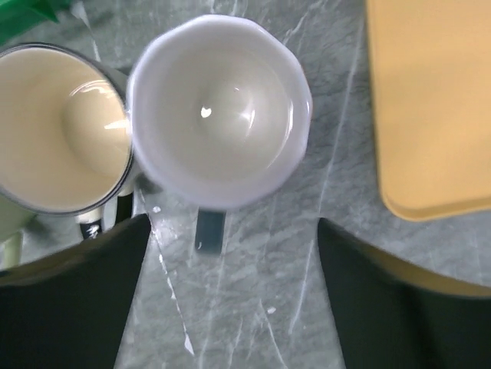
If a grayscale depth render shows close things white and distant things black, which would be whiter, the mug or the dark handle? the dark handle
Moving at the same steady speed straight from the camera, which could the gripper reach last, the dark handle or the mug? the mug
